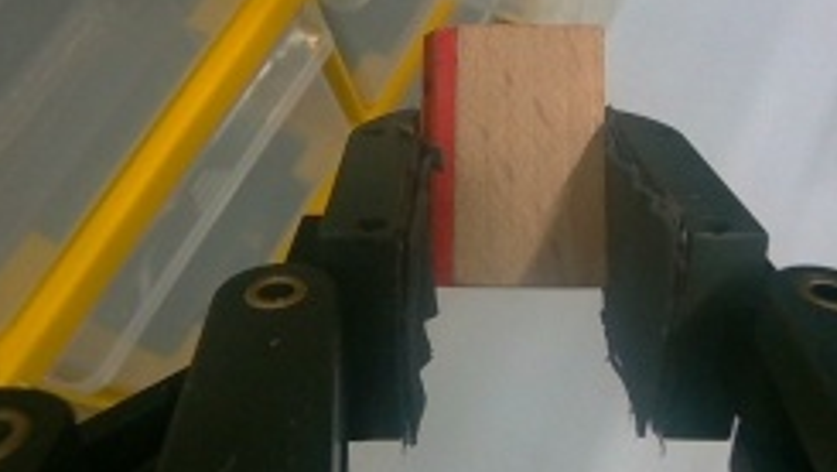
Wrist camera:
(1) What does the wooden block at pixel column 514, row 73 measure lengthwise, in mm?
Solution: My estimate is 32 millimetres.
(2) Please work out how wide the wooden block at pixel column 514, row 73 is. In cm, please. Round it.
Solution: Around 2 centimetres across.
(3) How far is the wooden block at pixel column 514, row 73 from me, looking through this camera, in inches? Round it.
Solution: Roughly 3 inches.
